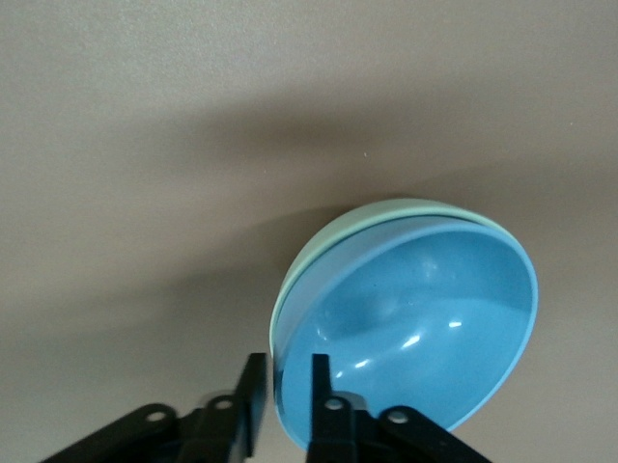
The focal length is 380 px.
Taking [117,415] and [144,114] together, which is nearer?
[144,114]

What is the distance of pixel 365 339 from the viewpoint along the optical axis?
213 mm

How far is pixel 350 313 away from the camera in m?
0.210

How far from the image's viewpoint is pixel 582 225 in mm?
241

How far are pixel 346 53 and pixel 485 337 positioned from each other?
161mm

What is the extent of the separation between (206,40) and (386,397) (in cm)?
20.3

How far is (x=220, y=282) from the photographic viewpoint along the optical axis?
22.2 cm

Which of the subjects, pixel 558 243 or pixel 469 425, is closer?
pixel 558 243

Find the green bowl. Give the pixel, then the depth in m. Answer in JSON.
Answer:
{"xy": [319, 246], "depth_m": 0.177}

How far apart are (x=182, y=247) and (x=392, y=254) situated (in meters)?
0.116

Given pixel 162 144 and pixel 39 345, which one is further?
pixel 39 345

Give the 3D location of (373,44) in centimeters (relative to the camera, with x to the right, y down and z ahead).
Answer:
(3.0, -9.4, 18.3)

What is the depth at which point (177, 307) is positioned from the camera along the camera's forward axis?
0.225m

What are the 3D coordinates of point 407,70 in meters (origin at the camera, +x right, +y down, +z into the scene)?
(0.048, -0.084, 0.190)

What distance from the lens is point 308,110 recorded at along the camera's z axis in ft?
0.627

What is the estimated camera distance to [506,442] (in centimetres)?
32.0

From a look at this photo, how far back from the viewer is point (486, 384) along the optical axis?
0.190 meters

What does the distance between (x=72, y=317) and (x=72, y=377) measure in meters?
0.046
